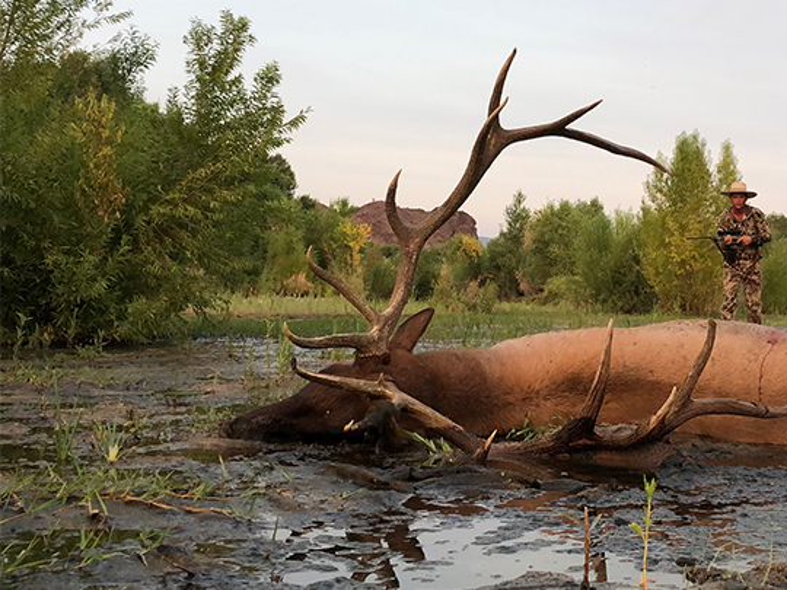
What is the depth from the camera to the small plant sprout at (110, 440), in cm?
490.2
